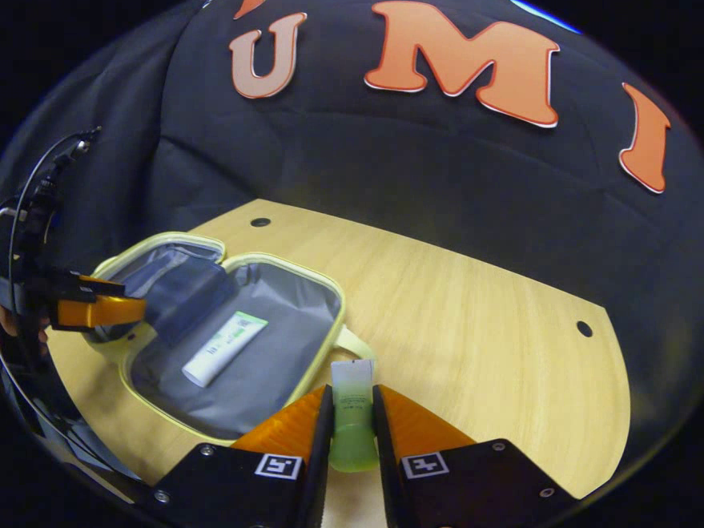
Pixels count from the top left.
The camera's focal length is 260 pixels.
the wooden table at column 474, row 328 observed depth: 39.8 cm
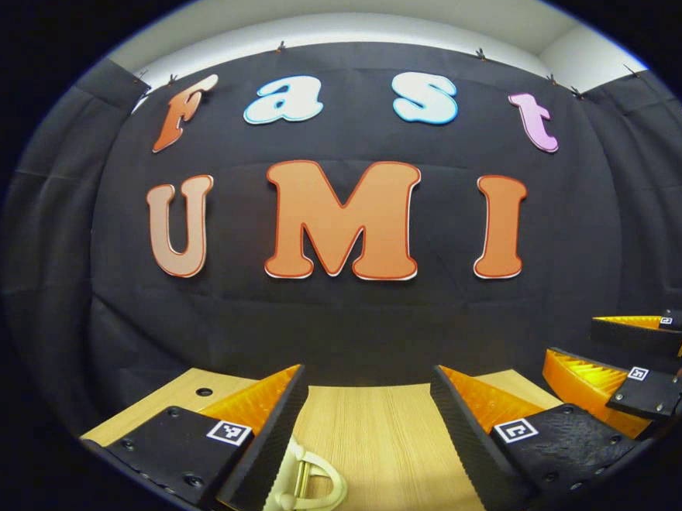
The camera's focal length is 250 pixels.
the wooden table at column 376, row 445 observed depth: 37.3 cm
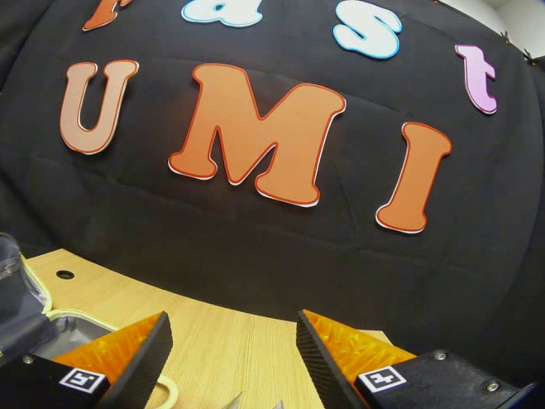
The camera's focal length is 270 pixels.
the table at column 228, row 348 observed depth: 52.7 cm
